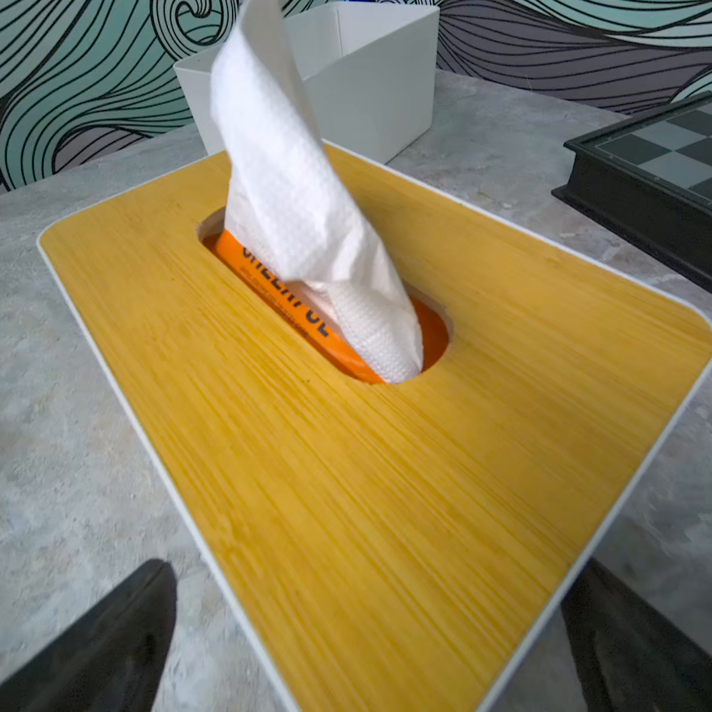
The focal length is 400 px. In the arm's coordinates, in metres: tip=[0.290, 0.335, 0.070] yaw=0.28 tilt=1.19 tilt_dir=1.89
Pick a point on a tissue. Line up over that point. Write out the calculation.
Tissue: at (288, 167)
Going straight down, the gripper lands at: (365, 579)
Offset right in the picture ≈ -0.011 m
Offset up in the picture ≈ 0.057 m
Picture right, in the arm's axes = (cos(yaw), sin(yaw)) = (cos(0.28), sin(0.28)) = (0.961, 0.276)
Picture up, in the arm's axes = (-sin(yaw), cos(yaw)) = (-0.276, 0.961)
Move = offset right × picture right + offset up × picture up = -0.011 × (0.961, 0.276) + 0.057 × (-0.276, 0.961) = (-0.026, 0.052) m
New position = tip + move = (0.290, 0.335) + (-0.026, 0.052) = (0.264, 0.387) m
Distance to move = √((-0.026)² + 0.052²) = 0.058 m
Lined up before moving (within 0.02 m)? 0.058 ≥ 0.02, so no
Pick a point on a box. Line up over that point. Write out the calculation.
Box: at (362, 105)
Going straight down, the gripper lands at: (365, 579)
Offset right in the picture ≈ -0.006 m
Offset up in the picture ≈ 0.335 m
Picture right, in the arm's axes = (cos(yaw), sin(yaw)) = (cos(0.28), sin(0.28)) = (0.961, 0.276)
Picture up, in the arm's axes = (-sin(yaw), cos(yaw)) = (-0.276, 0.961)
Move = offset right × picture right + offset up × picture up = -0.006 × (0.961, 0.276) + 0.335 × (-0.276, 0.961) = (-0.098, 0.320) m
New position = tip + move = (0.290, 0.335) + (-0.098, 0.320) = (0.192, 0.655) m
Distance to move = √((-0.098)² + 0.320²) = 0.335 m
Lined up before moving (within 0.02 m)? 0.335 ≥ 0.02, so no
